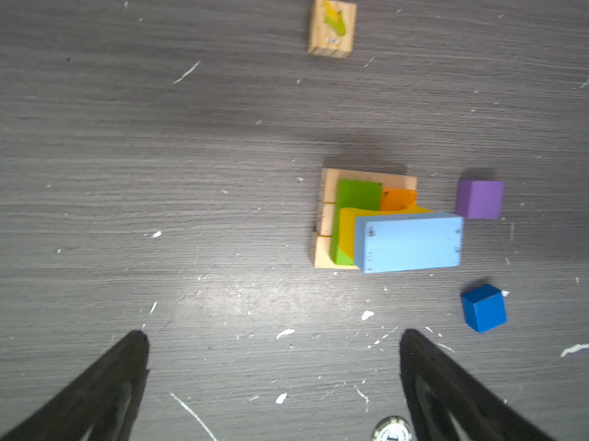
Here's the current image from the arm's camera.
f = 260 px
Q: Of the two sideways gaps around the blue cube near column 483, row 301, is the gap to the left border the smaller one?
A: No.
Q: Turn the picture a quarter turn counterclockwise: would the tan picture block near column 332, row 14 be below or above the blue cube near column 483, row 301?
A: Below.
